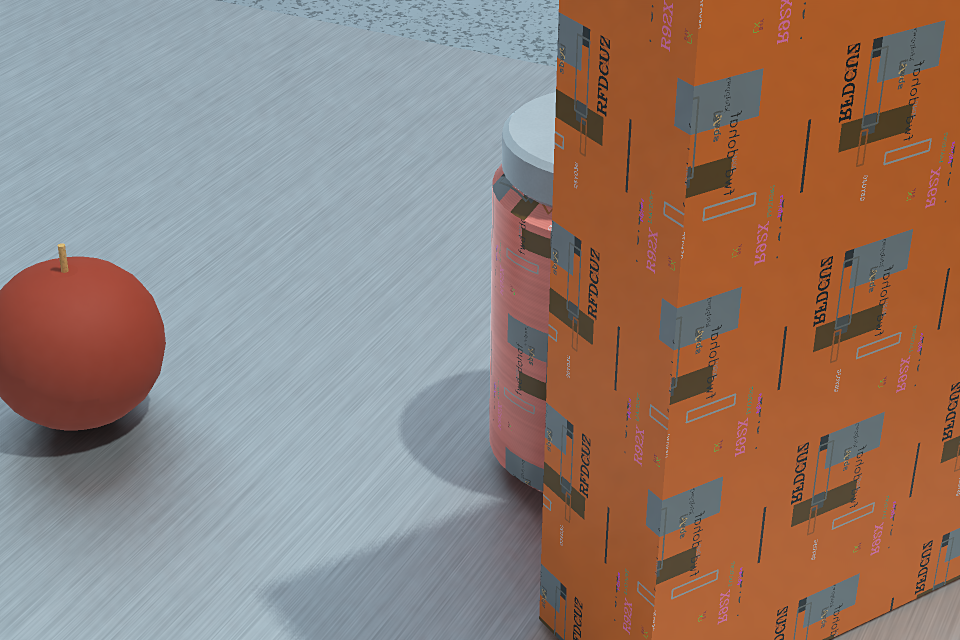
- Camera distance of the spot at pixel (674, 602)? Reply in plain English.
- Approximately 0.471 m.
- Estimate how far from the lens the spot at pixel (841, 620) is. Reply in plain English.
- Depth: 0.521 m.
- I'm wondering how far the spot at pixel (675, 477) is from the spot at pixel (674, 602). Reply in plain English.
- It comes to 0.044 m.
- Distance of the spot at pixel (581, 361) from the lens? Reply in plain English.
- That's 0.464 m.
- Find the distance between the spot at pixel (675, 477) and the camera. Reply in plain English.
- Somewhere near 0.447 m.
